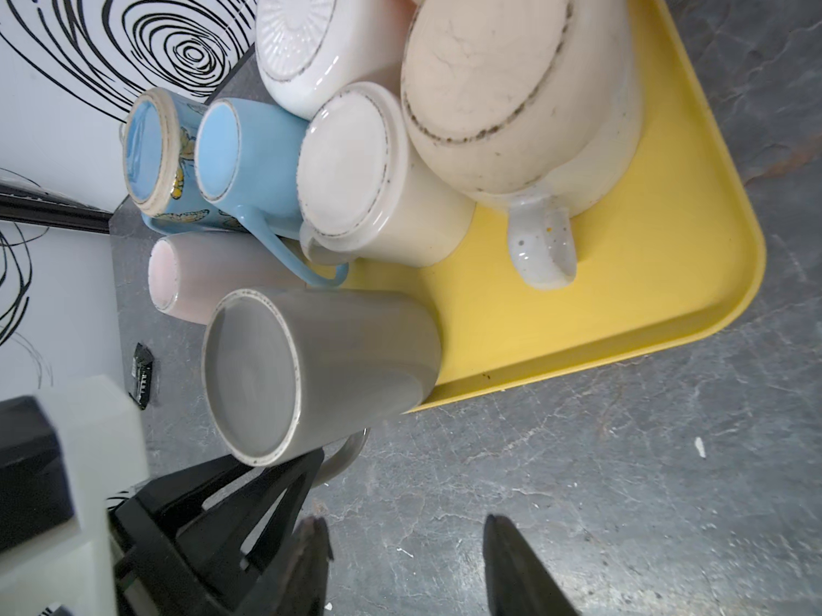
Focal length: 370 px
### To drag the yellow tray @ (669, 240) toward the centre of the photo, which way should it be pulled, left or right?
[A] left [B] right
A

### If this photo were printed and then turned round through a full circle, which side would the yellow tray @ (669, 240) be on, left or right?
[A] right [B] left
A

